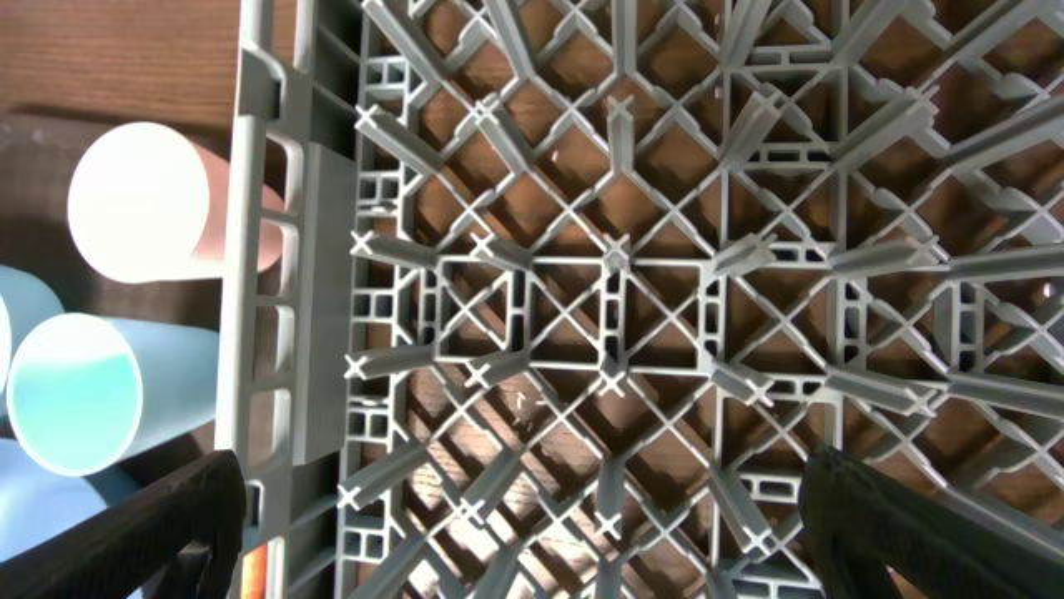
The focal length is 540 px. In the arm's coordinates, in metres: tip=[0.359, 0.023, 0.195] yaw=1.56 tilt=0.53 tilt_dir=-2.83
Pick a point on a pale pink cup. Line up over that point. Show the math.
Pale pink cup: pixel (150, 185)
Going straight down, the gripper lands at: (593, 389)
Gap right in the picture ≈ -0.205 m
Gap up in the picture ≈ 0.097 m
Picture right, in the arm's axes = (cos(yaw), sin(yaw)) = (cos(1.56), sin(1.56)) = (0.011, 1.000)
Picture up, in the arm's axes = (-sin(yaw), cos(yaw)) = (-1.000, 0.011)
Move = gap right × picture right + gap up × picture up = -0.205 × (0.011, 1.000) + 0.097 × (-1.000, 0.011) = (-0.099, -0.204) m
New position = tip + move = (0.359, 0.023) + (-0.099, -0.204) = (0.260, -0.181) m
Length of the move = √((-0.099)² + (-0.204)²) = 0.227 m
Lined up before the move (within 0.02 m)? 0.227 ≥ 0.02, so no
